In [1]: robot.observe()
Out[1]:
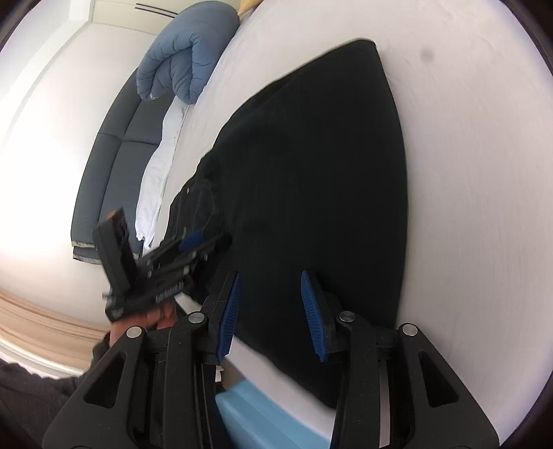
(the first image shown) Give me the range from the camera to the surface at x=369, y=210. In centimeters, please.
11.3

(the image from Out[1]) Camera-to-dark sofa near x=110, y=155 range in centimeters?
123.8

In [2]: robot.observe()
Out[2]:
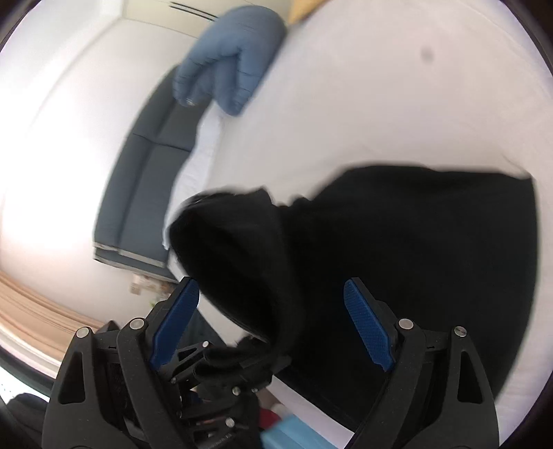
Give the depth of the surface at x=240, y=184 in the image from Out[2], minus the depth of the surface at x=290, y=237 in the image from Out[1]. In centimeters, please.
46.7

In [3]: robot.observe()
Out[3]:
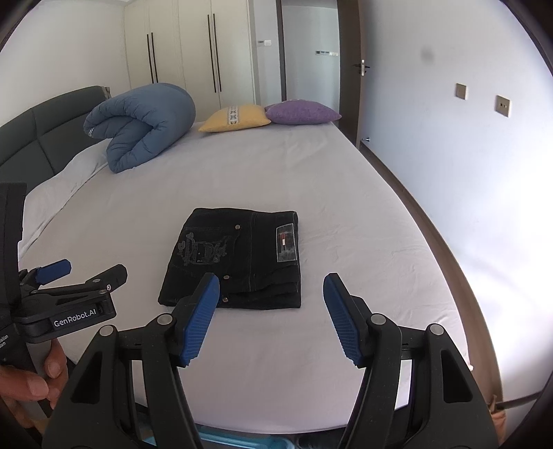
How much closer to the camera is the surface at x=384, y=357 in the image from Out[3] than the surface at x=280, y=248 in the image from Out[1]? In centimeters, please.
11.1

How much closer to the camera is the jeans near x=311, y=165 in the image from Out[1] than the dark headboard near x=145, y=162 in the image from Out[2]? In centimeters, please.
121.4

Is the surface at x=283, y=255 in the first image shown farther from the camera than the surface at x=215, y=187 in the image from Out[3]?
No.

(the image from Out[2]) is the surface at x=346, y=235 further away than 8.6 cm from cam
Yes.

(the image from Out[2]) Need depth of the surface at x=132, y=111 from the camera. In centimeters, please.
131.9

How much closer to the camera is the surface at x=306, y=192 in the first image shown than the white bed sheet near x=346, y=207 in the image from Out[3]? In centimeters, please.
48.8

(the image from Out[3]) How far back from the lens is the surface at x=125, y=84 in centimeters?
167.0

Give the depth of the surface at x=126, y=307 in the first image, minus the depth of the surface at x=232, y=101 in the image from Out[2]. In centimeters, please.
-70.0

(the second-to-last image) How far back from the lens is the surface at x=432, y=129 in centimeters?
16.9

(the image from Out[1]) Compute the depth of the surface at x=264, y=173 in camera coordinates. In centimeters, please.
19.2

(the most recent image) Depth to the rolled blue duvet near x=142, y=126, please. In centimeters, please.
85.7

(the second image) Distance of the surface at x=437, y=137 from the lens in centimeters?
16.5

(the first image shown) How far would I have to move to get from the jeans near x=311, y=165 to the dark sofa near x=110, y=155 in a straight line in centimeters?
182.0

